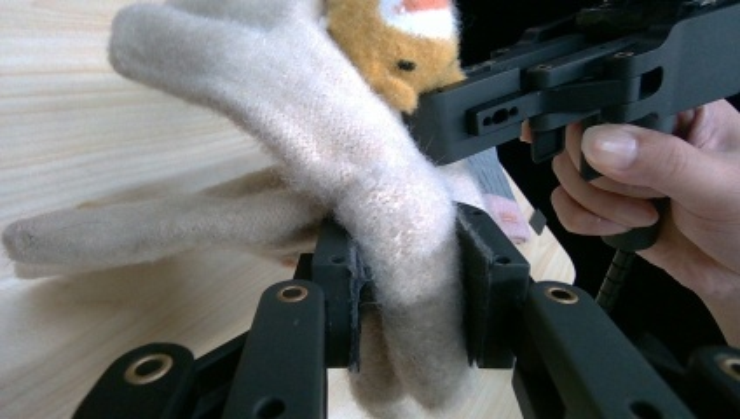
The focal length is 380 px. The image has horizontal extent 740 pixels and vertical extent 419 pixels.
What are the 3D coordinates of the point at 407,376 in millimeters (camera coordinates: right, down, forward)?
(8, 38, 86)

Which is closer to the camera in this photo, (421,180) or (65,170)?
(421,180)

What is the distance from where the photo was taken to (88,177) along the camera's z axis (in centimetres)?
19.5

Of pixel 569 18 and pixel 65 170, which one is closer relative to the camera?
pixel 569 18

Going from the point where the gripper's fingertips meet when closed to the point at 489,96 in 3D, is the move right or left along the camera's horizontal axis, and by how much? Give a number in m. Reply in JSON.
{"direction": "right", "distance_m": 0.030}

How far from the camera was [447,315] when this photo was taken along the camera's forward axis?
0.277 feet

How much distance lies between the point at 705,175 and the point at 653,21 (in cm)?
5.8

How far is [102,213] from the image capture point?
3.90 inches

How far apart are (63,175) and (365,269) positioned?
189mm

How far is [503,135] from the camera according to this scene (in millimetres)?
128

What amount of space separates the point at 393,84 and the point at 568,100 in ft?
0.179

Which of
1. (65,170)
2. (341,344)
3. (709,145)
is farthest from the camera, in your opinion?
(65,170)

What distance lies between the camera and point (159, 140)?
23.0 cm

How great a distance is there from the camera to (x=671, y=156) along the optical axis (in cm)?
13.3

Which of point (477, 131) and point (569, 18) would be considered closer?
point (477, 131)

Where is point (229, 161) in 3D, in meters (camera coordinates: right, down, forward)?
(-0.094, -0.032, 0.252)

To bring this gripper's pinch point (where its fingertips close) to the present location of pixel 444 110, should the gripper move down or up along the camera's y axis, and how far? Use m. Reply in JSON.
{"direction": "up", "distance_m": 0.039}

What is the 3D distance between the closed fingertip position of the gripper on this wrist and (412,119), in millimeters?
40

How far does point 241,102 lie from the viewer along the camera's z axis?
83 millimetres

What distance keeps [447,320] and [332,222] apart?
3.5 cm

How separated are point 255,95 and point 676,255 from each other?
203 mm

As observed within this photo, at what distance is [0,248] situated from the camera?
161 millimetres

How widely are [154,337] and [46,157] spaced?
0.106 meters

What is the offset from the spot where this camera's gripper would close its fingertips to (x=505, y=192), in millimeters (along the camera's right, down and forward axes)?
(148, -27, 329)

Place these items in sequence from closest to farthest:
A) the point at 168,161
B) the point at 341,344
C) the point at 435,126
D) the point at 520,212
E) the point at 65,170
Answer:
the point at 341,344 → the point at 435,126 → the point at 65,170 → the point at 168,161 → the point at 520,212

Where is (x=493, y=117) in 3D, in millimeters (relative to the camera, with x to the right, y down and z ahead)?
(41, -31, 126)

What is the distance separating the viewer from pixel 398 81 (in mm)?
121
